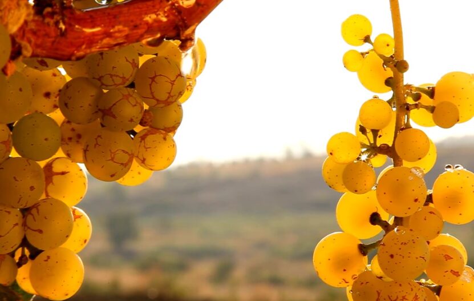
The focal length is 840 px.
Prompt: is the green grape @ (339, 259) thinner than 40 millimeters across
Answer yes or no.
Response: Yes

Prompt: Can you tell how far the green grape @ (339, 259) is from the camera in millimeters?
Response: 235

